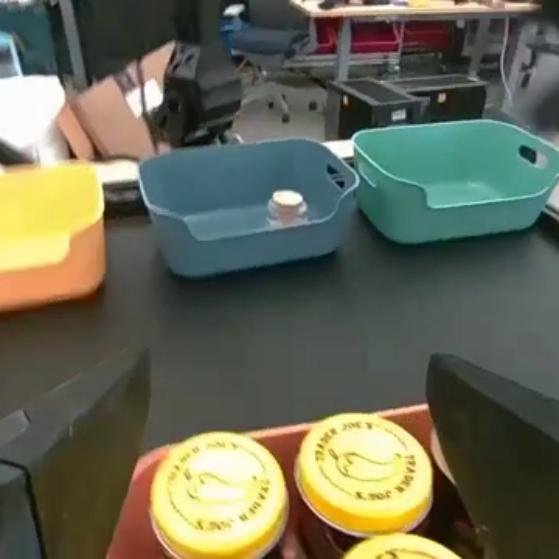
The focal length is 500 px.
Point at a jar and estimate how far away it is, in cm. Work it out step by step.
Pixel: (364, 472)
Edges: (294, 475), (432, 475)
Span in pixels = 432 - 294 = 138 px
Real span ≈ 5.0 cm
Depth = focal length * real span / span in pixels = 500 * 5.0 / 138 = 18.1 cm
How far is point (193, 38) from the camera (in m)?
0.503
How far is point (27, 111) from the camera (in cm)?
202.7
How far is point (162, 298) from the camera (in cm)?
45.9
